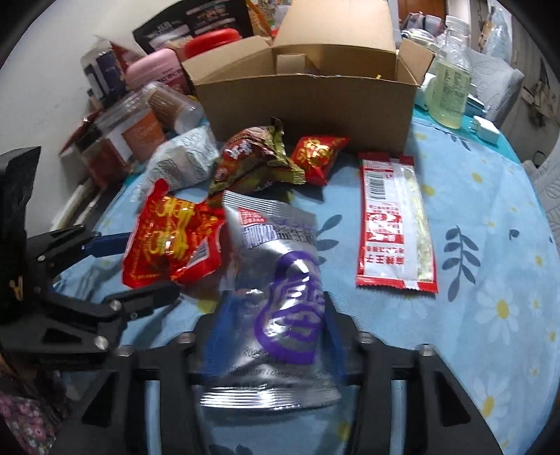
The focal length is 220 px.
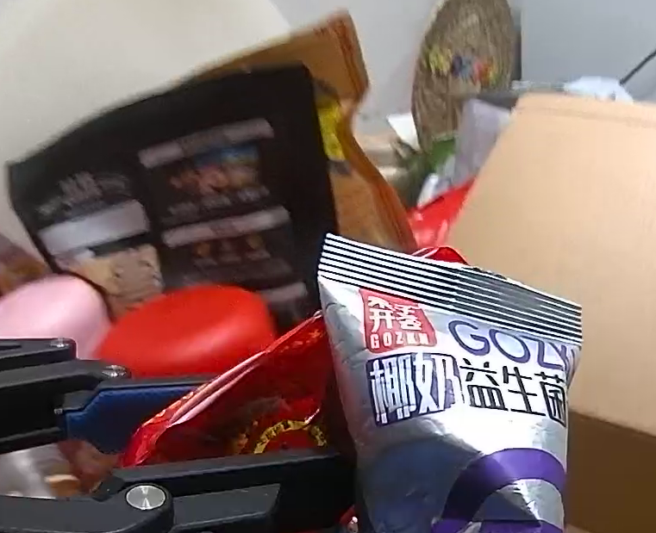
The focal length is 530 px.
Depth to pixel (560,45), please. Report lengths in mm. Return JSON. {"estimate_mm": 807}
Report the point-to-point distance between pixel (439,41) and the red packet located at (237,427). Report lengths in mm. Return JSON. {"estimate_mm": 493}
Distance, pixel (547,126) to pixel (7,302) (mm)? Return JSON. {"estimate_mm": 399}
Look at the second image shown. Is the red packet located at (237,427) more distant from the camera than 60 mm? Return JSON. {"estimate": true}
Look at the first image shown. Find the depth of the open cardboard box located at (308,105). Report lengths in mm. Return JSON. {"estimate_mm": 169}
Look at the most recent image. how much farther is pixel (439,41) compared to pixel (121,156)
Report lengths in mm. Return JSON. {"estimate_mm": 199}
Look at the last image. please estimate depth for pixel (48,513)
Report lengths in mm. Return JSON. {"estimate_mm": 71}
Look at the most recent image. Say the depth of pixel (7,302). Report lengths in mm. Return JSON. {"estimate_mm": 320}
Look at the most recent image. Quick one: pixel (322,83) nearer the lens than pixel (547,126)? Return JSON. {"estimate": true}
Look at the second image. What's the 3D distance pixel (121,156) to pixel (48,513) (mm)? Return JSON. {"estimate_mm": 280}
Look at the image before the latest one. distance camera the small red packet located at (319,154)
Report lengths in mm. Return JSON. {"estimate_mm": 164}
